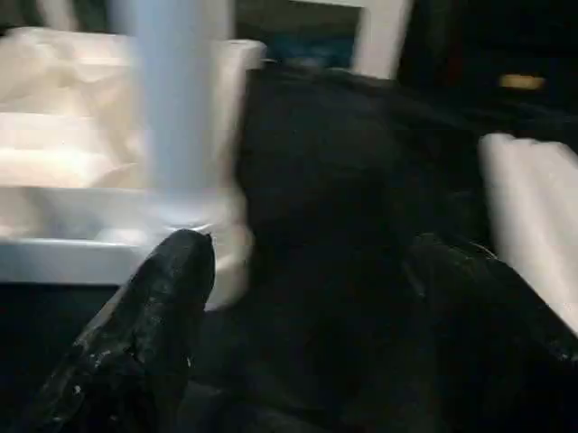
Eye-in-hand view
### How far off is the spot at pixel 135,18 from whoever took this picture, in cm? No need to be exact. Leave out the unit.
14

